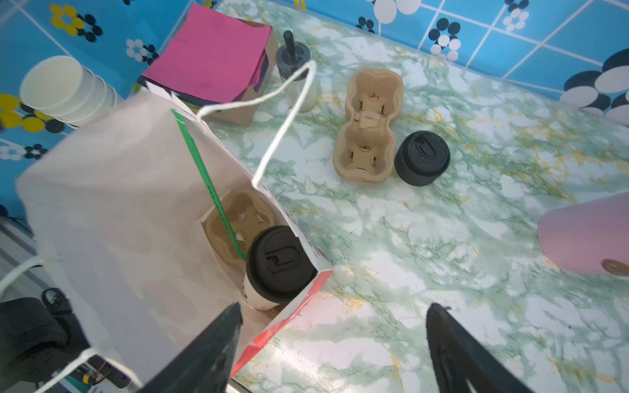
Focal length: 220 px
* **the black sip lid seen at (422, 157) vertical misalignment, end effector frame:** 0.038m down
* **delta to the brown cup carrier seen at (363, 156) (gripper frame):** 0.066m to the right, 0.048m down, 0.342m forward
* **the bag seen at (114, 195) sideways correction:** 0.220m to the left
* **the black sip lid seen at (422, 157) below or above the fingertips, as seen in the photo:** above
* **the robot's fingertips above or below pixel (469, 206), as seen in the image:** below
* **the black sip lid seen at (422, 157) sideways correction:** 0.162m to the right
